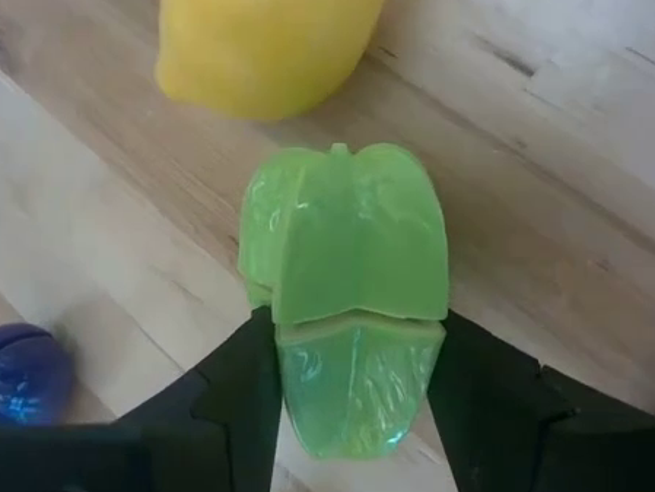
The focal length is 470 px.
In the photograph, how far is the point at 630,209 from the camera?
10.7cm

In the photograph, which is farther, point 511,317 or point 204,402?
point 511,317

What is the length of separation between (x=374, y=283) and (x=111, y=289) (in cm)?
12.4

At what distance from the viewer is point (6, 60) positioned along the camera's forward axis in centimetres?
17.3

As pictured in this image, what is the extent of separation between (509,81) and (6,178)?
7.44 inches

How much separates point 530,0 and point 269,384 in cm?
10.0

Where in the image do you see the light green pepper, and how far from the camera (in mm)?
(346, 269), 89 mm

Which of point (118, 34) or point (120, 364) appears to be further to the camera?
point (120, 364)

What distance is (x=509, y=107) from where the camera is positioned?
0.367 ft

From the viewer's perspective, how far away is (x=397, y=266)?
8.8cm

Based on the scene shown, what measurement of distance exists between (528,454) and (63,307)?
0.595 feet

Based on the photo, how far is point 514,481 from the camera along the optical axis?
7.1cm

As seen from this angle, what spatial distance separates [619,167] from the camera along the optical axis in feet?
0.348

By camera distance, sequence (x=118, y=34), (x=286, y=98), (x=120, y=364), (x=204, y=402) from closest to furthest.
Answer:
(x=204, y=402)
(x=286, y=98)
(x=118, y=34)
(x=120, y=364)

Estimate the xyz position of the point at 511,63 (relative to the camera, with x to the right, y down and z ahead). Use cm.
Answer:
(4.2, -4.2, 11.0)

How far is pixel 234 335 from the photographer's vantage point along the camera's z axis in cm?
8.8

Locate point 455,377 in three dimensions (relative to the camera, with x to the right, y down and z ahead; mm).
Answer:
(24, 24, 89)

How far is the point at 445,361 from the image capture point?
0.093 m
